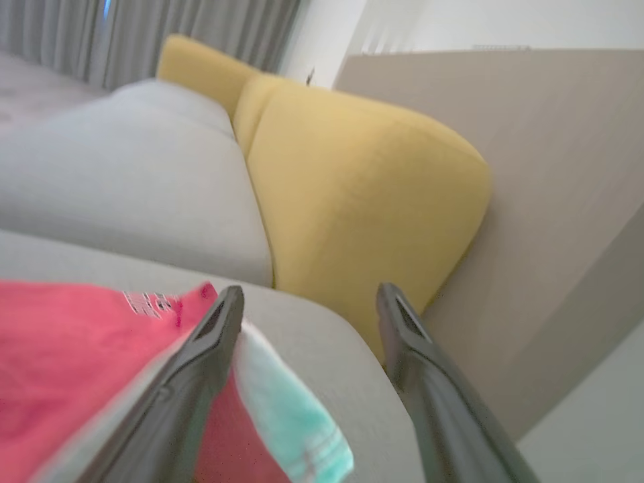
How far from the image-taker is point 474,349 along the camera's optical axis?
0.602 meters

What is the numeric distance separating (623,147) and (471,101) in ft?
1.248

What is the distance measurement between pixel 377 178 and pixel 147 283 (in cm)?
36.9

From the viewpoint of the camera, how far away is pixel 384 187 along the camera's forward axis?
546 millimetres

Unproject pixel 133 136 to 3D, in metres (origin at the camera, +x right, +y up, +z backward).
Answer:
(-0.473, 0.264, -0.827)

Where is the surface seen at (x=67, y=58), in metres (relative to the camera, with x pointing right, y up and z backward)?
(-2.159, 1.563, -2.753)

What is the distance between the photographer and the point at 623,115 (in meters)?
0.504

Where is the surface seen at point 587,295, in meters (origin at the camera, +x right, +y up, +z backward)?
(0.408, -0.083, -0.513)

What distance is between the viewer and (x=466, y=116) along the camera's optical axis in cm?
80.7

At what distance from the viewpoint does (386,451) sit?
1.012 feet

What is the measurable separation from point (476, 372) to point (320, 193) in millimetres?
426

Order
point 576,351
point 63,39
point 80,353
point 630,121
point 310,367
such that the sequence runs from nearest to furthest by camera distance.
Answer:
point 80,353
point 310,367
point 630,121
point 576,351
point 63,39

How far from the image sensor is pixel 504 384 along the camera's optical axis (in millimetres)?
566

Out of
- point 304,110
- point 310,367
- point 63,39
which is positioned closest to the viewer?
point 310,367

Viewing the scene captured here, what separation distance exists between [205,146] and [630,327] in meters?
1.148

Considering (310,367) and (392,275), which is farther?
(392,275)

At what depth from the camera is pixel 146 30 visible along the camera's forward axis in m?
2.855

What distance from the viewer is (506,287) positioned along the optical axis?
0.588m

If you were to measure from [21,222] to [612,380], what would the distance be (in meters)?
1.039

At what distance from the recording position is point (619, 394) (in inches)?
23.45

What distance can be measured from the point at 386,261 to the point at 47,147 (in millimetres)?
652

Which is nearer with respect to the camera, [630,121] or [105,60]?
[630,121]
